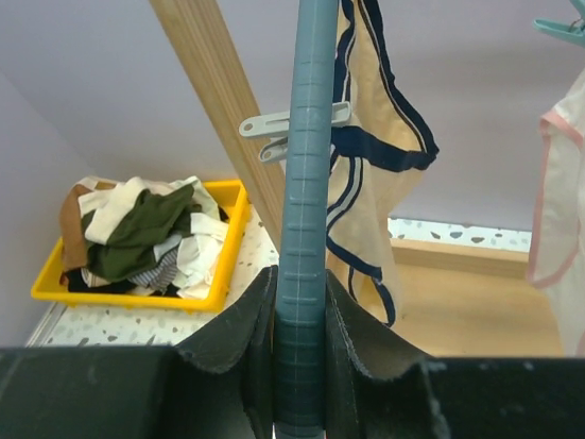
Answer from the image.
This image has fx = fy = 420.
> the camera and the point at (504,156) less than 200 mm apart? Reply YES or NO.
NO
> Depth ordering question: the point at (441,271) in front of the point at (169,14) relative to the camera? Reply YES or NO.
NO
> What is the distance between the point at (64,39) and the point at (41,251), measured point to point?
Just about 414 mm.
